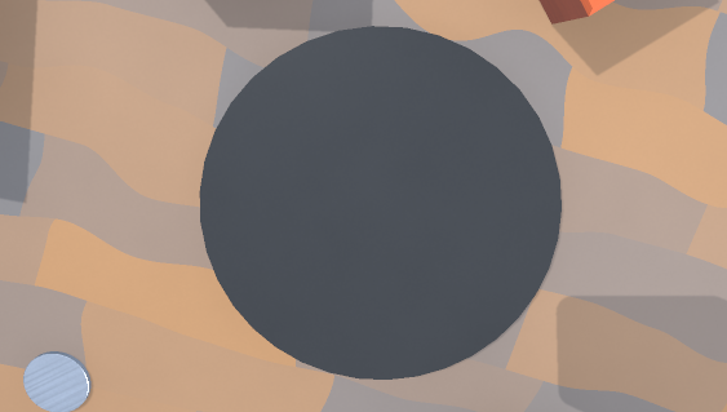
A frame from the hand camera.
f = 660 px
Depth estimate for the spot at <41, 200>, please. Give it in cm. Its depth is about 19.1 centimetres.
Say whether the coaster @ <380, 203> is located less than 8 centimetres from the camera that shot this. no
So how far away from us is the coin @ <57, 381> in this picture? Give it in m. Roughly 0.200 metres.
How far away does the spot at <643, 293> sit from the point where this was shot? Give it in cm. I'd say 19.1 centimetres.
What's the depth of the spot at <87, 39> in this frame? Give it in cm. 18.1 centimetres, roughly.
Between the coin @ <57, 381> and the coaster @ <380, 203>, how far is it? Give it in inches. It comes to 4.4 inches.
